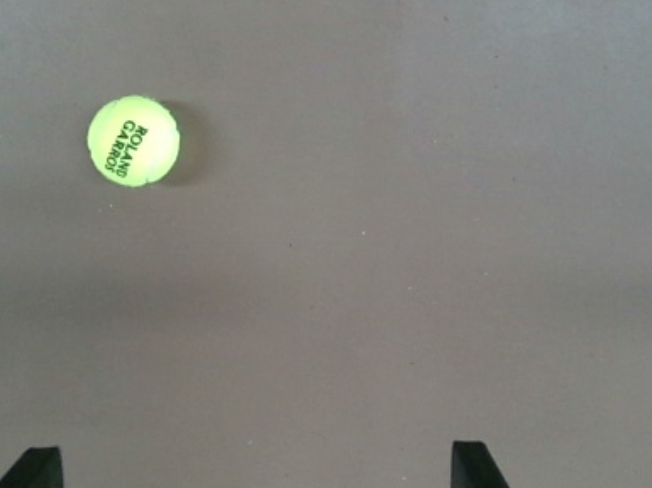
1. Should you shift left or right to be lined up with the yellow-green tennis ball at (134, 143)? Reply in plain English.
The side of the gripper that the yellow-green tennis ball at (134, 143) is on is the left.
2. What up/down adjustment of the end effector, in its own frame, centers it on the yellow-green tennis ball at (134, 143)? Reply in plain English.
The TCP, moving up or down in the gripper's own frame to center on the yellow-green tennis ball at (134, 143), needs to go 8.3 centimeters up.
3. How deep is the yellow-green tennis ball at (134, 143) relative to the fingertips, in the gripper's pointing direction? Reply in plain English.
Only counting the approach direction, the yellow-green tennis ball at (134, 143) is forward of the fingertip plane by 32.3 centimeters.
